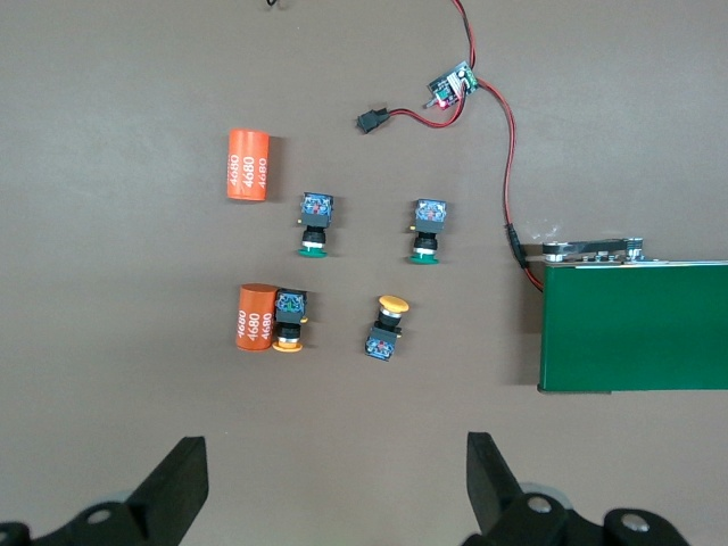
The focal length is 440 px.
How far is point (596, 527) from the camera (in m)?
0.104
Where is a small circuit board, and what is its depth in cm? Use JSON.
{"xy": [448, 85], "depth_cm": 51.6}
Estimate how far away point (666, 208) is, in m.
0.537
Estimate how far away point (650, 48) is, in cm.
50.5
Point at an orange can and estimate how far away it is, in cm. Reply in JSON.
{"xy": [246, 147], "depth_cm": 51.2}
